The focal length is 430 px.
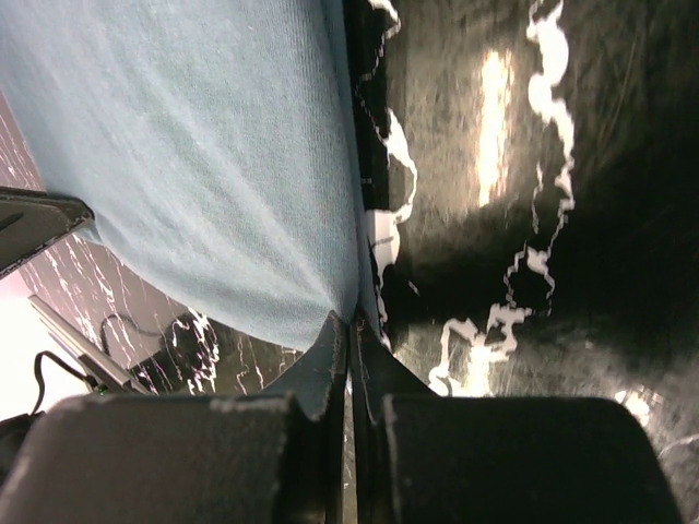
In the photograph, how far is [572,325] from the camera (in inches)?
4.03

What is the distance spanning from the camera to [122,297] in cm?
34.0

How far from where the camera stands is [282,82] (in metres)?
0.11

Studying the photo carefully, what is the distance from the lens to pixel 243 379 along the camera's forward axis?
25.3 centimetres

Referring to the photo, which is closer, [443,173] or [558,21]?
[558,21]

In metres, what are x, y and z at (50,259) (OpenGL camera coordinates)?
(-0.321, 0.008, -0.449)

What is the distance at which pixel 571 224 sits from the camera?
92mm

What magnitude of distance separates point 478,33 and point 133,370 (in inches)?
18.08

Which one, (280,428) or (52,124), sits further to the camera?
(52,124)

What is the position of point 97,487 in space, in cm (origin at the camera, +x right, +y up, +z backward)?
(-1.8, -1.6, -3.0)

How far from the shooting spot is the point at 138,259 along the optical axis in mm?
250

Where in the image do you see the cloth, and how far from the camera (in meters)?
(197, 142), 0.154 meters

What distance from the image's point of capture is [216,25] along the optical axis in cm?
12.0

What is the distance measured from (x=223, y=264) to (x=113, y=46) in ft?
0.30

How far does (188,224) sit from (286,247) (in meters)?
0.07

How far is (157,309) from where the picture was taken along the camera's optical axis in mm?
296

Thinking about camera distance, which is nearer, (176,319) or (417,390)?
(417,390)

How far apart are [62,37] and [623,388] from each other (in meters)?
0.24
